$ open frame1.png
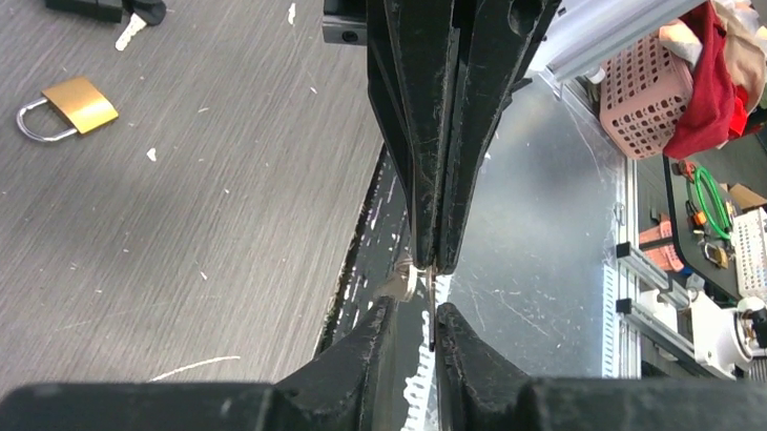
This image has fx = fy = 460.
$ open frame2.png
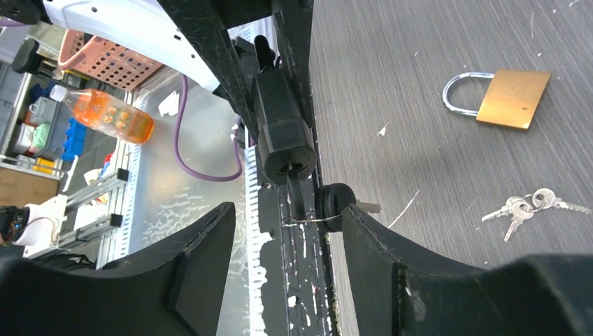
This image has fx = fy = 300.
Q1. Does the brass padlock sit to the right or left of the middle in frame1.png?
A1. left

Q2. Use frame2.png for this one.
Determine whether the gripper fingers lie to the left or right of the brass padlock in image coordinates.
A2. left

